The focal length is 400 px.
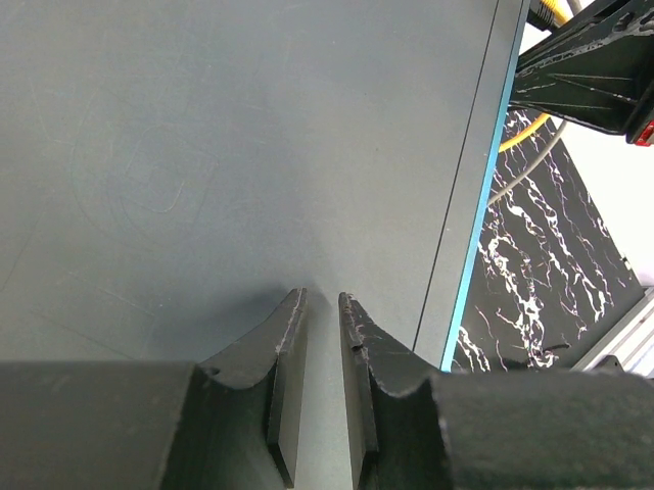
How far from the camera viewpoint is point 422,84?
0.20 m

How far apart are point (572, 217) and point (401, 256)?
63.9 cm

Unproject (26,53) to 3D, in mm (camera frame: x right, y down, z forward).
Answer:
(-108, -70, 140)

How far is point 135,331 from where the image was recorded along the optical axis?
0.14 meters

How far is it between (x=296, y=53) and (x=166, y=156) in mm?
75

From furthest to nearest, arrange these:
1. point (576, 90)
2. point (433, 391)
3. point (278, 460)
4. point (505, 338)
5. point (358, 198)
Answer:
point (505, 338) > point (576, 90) > point (358, 198) > point (278, 460) > point (433, 391)

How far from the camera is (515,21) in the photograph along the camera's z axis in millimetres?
225

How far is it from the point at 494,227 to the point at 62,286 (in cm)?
59.4

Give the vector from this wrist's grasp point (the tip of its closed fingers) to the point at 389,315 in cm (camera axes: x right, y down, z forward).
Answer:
(2.9, 1.1, 2.8)

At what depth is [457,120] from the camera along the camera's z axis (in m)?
0.20

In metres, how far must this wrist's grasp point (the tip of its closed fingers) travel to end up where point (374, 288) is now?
0.04

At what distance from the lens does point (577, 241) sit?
67.9 centimetres

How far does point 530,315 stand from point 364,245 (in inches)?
21.22

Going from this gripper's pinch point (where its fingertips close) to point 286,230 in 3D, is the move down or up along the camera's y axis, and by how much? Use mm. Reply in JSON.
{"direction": "up", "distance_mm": 27}

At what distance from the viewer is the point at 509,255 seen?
0.62 metres

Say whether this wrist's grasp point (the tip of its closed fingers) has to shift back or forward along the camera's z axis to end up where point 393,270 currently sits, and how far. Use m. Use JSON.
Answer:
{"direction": "forward", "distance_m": 0.031}

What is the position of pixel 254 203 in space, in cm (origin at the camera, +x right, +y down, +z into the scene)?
(-3.0, -1.9, 16.4)

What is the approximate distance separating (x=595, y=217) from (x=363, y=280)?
2.319 ft

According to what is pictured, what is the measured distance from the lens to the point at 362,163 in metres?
0.18

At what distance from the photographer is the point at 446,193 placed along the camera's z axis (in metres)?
0.20

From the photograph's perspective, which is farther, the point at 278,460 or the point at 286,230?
the point at 286,230

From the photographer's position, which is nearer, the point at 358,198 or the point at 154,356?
the point at 154,356

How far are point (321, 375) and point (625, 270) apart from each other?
77.3 centimetres

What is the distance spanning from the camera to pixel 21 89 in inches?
5.53

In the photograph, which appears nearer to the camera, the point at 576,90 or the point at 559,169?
the point at 576,90

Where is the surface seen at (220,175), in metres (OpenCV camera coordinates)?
(-0.044, -0.030, 0.160)

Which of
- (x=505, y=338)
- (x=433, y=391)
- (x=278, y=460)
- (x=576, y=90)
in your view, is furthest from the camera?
(x=505, y=338)
